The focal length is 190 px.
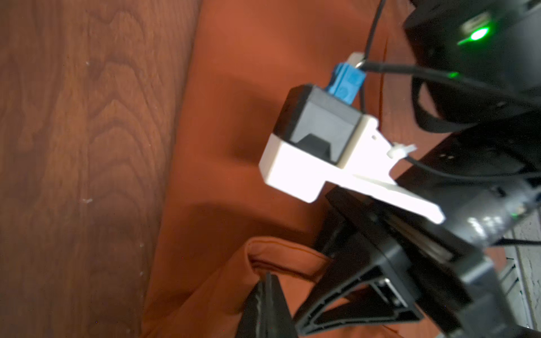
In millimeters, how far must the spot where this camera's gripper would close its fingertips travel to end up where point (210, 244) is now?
48

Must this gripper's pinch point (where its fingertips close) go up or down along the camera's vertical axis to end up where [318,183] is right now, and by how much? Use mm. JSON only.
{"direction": "up", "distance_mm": 46}

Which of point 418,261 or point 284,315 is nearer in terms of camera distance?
point 284,315

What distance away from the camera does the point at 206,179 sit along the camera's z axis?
0.423 ft

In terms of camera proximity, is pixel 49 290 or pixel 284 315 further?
pixel 49 290

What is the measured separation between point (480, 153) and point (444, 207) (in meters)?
0.04

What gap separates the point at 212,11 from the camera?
0.15 meters

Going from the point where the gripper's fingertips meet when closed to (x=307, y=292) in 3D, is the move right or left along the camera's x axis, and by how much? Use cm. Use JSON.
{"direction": "right", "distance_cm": 2.6}

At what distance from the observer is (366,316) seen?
125 millimetres

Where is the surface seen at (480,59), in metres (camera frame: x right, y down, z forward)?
(0.092, -0.046, 0.082)

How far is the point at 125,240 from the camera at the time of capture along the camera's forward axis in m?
0.10

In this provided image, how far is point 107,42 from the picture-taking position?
0.11 m

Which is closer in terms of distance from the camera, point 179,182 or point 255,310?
point 255,310

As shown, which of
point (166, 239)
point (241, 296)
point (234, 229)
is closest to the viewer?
point (241, 296)

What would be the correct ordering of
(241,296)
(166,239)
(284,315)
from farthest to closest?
(166,239) → (241,296) → (284,315)

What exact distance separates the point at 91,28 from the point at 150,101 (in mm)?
47

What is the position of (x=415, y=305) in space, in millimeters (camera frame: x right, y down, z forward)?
(86, 71, 109)

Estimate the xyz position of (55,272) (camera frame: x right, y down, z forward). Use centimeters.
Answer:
(-10.0, 4.4, 9.0)

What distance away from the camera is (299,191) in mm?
87

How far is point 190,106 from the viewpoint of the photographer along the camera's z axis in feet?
0.43

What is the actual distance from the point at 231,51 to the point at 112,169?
4.58 inches

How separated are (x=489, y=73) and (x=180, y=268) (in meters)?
0.18

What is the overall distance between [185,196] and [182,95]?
64 mm

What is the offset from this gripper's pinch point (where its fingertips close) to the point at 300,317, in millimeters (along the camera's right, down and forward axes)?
(21, 33, 22)

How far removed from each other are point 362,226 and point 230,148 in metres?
0.10

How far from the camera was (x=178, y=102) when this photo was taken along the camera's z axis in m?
0.13

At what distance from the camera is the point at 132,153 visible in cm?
11.1
